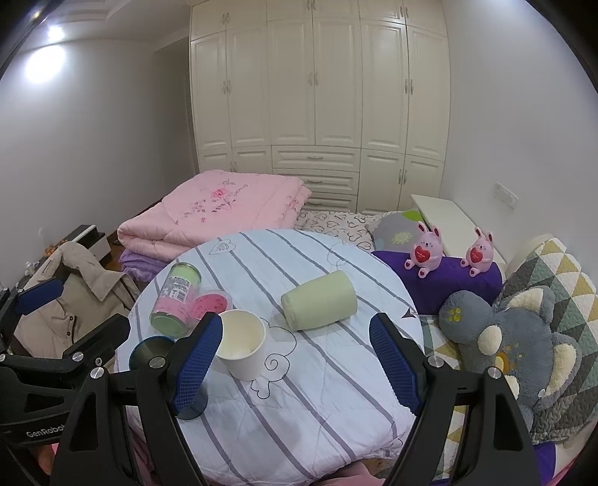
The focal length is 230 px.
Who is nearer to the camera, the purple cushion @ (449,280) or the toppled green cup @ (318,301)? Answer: the toppled green cup
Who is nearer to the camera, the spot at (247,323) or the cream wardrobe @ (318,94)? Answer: the spot at (247,323)
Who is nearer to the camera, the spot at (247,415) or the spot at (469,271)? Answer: the spot at (247,415)
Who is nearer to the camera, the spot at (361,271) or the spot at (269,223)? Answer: the spot at (361,271)
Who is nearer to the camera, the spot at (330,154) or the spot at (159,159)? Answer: the spot at (330,154)
